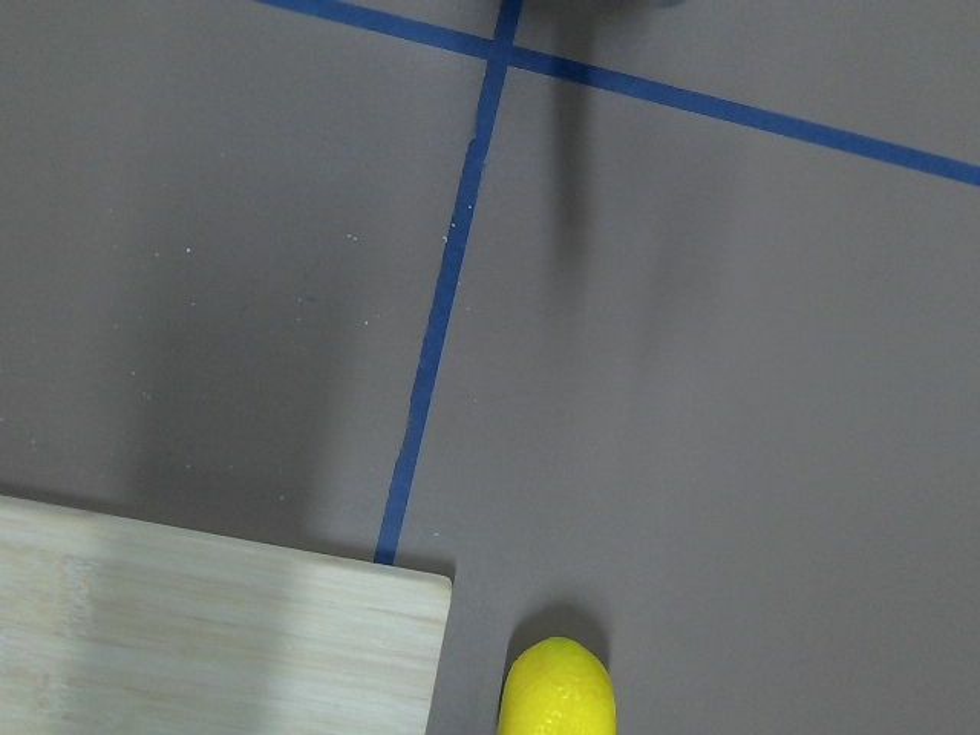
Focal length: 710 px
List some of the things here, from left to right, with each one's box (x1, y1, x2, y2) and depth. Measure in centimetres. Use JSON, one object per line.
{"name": "light wooden board", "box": [0, 498, 450, 735], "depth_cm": 33.2}
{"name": "yellow lemon", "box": [498, 637, 616, 735], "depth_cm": 32.4}

